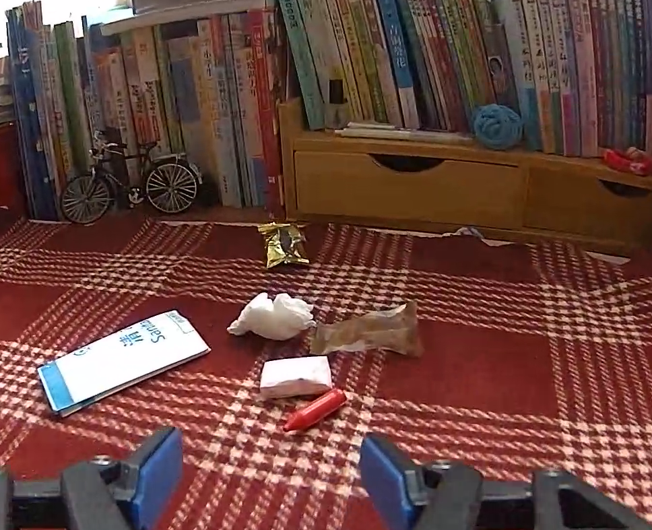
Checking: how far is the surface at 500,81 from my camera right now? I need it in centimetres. Depth: 50.4 centimetres.
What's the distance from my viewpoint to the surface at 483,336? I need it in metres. Approximately 0.350 metres.
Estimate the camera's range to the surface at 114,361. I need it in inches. Looks like 12.4 inches.
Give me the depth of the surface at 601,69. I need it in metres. Its depth is about 0.444 metres.
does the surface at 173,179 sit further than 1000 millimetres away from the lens no
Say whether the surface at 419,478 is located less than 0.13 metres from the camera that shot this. yes
